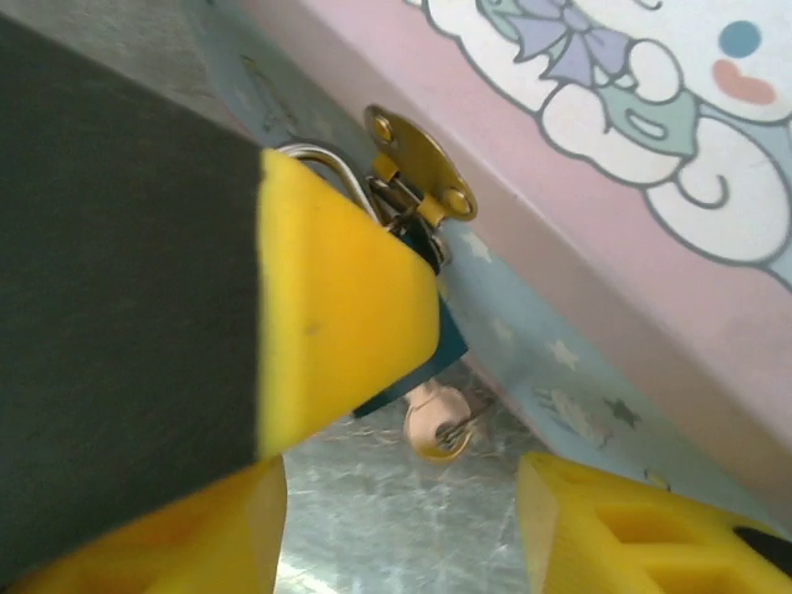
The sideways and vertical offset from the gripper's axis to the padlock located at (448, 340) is 0.8 cm right and 2.7 cm up.
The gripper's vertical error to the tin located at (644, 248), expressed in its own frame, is 5.1 cm up.
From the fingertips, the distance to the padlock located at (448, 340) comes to 2.9 cm.
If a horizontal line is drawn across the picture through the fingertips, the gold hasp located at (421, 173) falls above it.
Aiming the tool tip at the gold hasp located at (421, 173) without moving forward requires 0.3 cm right and 5.6 cm up.
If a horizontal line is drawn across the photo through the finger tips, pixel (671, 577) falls below it.
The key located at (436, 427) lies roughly 6.7 cm from the fingertips.
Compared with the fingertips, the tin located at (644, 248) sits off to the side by 3.0 cm right.
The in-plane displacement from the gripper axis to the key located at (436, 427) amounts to 1.1 cm right and 3.7 cm down.
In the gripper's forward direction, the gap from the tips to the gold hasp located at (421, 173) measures 0.8 cm.
